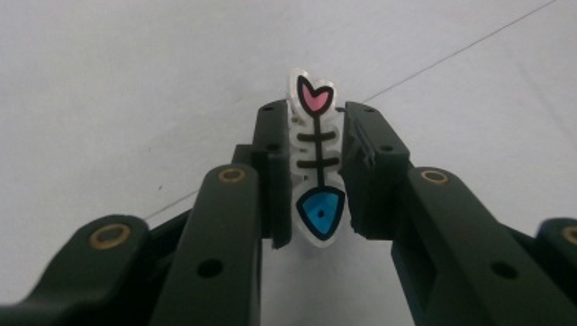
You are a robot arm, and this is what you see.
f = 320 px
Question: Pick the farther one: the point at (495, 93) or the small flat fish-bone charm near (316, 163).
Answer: The point at (495, 93).

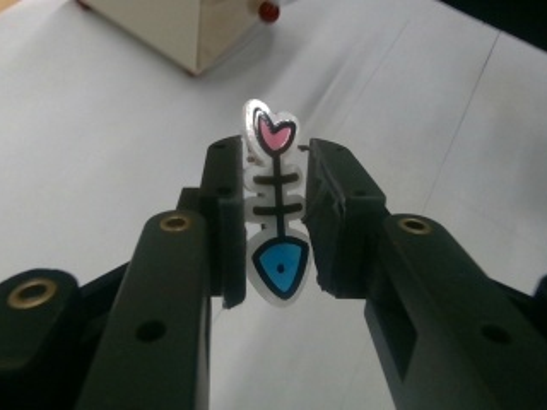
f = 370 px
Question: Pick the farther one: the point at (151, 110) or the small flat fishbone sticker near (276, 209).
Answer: The point at (151, 110).

